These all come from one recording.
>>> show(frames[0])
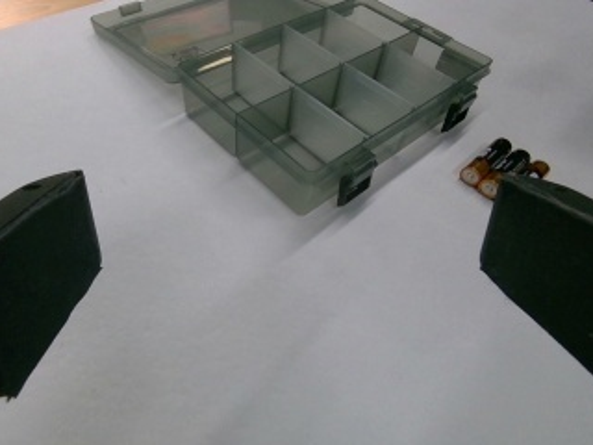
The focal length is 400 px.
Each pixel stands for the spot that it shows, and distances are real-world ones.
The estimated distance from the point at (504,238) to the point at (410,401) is 133 mm.
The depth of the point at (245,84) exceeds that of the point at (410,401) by 107 mm.
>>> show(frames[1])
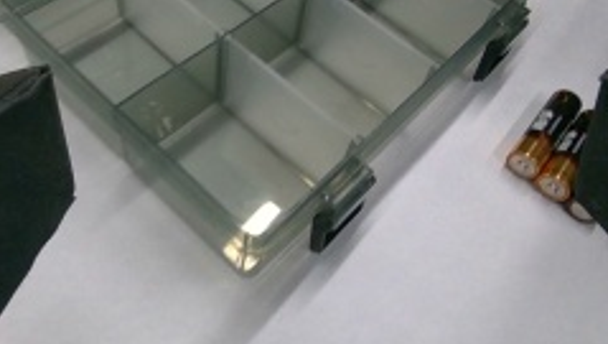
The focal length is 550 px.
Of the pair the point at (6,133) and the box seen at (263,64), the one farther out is the box seen at (263,64).
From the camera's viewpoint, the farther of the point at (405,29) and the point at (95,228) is the point at (405,29).
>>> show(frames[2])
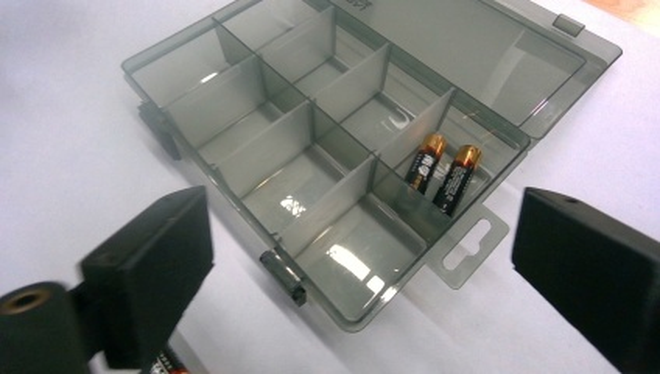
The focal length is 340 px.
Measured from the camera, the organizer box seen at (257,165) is 190 mm away.
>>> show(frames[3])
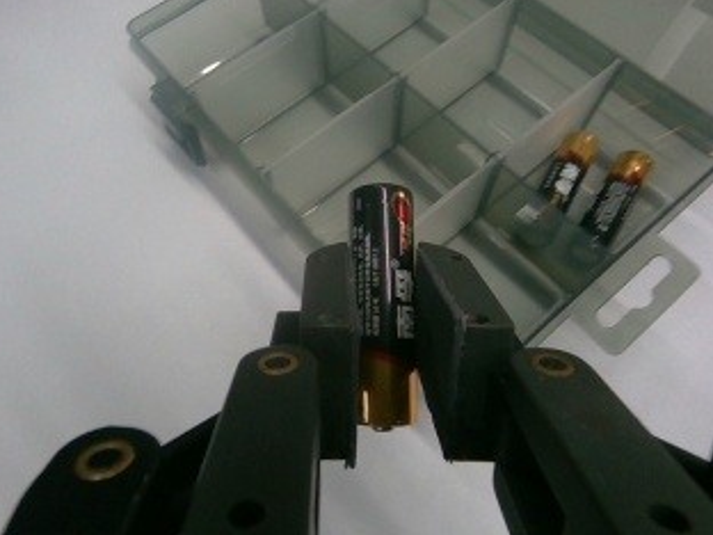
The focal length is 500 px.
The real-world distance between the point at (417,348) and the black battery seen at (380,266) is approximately 18 mm.
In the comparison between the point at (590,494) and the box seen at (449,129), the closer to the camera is the point at (590,494).
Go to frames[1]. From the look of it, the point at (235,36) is 204 mm from the camera.
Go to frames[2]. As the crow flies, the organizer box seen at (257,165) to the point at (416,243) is 99 mm.
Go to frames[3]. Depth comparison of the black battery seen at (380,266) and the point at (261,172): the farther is the point at (261,172).
